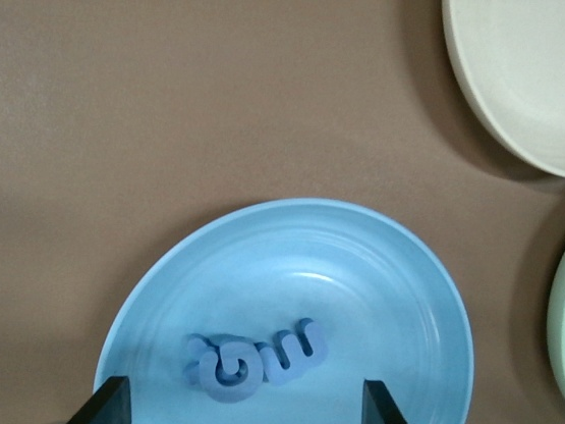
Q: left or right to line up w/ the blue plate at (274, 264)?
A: right
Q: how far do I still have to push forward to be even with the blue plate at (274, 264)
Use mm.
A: Around 46 mm forward.
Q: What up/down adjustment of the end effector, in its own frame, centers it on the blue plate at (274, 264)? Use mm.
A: It's 50 mm up.
